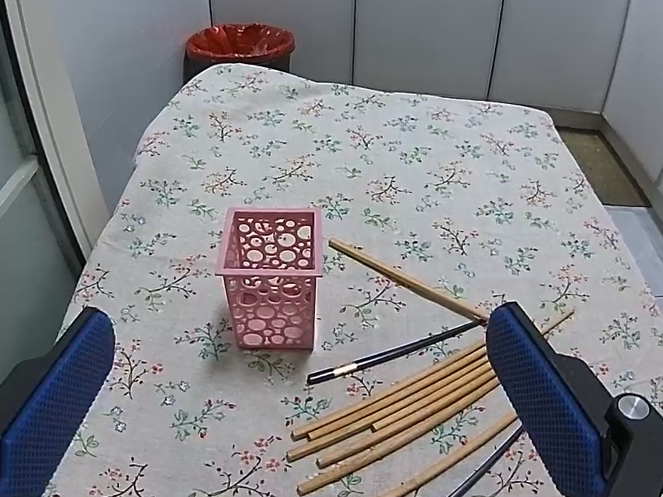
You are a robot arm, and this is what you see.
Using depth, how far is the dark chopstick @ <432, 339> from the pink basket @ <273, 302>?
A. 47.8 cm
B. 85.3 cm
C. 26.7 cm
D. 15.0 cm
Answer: D
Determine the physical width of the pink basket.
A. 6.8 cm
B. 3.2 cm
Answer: A
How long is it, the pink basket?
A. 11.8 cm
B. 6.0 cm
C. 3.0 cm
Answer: A
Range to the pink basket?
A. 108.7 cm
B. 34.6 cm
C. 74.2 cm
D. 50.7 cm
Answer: B
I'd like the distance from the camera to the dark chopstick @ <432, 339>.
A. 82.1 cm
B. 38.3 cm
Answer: B
